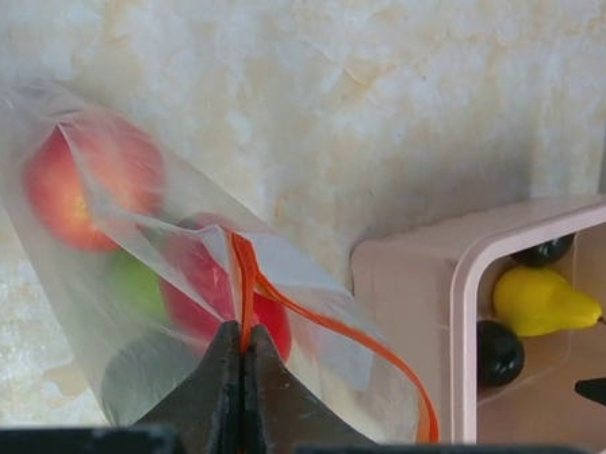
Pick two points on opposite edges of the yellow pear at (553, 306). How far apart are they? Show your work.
True size ~ 6.0 cm
Opposite edges: (550, 268), (555, 330)
Apparent size = sqrt((555 - 550)**2 + (330 - 268)**2) = 62 px
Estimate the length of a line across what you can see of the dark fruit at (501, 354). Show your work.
True size ~ 5.9 cm
Opposite edges: (501, 324), (501, 385)
Apparent size = 385 - 324 = 61 px
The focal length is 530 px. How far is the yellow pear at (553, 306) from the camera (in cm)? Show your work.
Distance = focal length * true size / apparent size = 530 * 6.0 / 62 = 51.3 cm
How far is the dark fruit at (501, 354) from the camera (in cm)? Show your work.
Distance = focal length * true size / apparent size = 530 * 5.9 / 61 = 51.3 cm
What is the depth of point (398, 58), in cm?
43.8
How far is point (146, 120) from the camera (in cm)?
35.5
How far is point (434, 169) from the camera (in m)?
0.48
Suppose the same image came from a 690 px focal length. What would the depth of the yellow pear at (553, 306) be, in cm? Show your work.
Distance = focal length * true size / apparent size = 690 * 6.0 / 62 = 66.8 cm
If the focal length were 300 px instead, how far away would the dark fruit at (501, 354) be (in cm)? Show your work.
Distance = focal length * true size / apparent size = 300 * 5.9 / 61 = 29.0 cm
